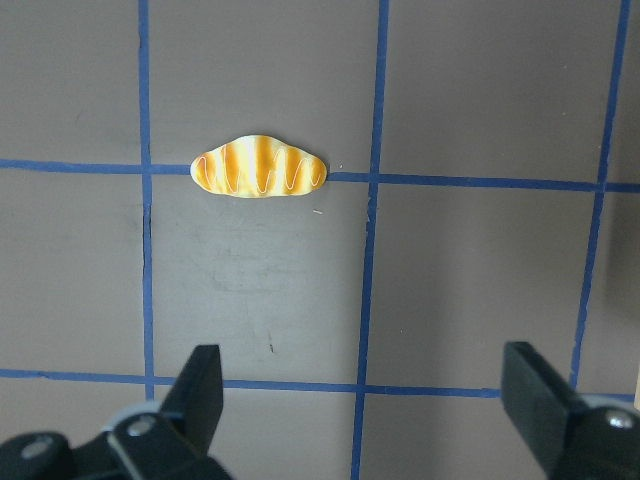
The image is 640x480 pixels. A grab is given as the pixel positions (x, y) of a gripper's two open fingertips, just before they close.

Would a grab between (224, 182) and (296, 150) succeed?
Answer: No

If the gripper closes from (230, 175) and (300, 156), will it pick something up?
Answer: No

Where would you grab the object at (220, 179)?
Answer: [[258, 125], [263, 206]]

